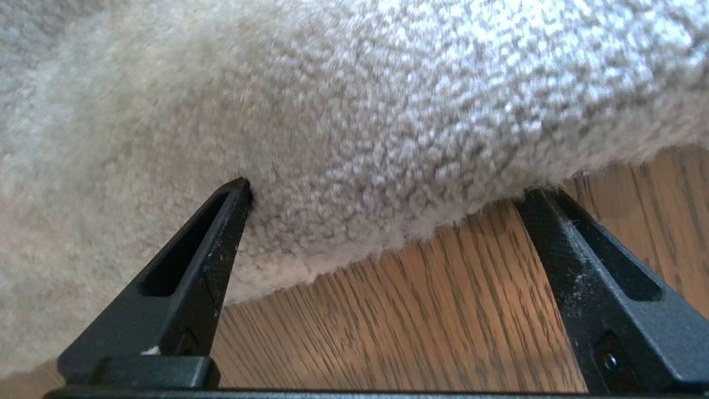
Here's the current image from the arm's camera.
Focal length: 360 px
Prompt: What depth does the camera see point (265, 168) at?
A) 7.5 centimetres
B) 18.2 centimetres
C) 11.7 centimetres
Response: C

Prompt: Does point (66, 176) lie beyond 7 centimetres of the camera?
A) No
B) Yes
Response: B

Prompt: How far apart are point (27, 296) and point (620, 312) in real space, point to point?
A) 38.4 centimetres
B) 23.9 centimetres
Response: B

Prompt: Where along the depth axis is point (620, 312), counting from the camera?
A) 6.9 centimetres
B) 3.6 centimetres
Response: A

